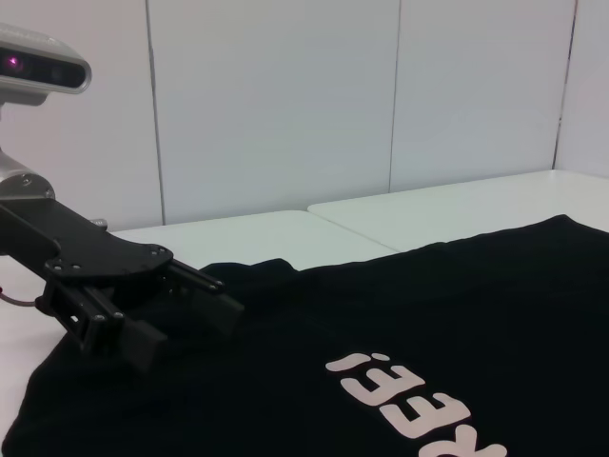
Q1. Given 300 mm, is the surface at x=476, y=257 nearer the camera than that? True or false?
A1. false

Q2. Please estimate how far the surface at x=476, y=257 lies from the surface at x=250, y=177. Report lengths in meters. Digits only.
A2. 0.362

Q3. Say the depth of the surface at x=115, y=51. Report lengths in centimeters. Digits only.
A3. 72.5

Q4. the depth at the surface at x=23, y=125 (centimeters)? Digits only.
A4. 70.0

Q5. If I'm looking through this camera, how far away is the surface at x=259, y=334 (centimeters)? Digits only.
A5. 47.0

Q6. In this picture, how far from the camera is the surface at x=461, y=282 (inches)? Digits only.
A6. 23.5

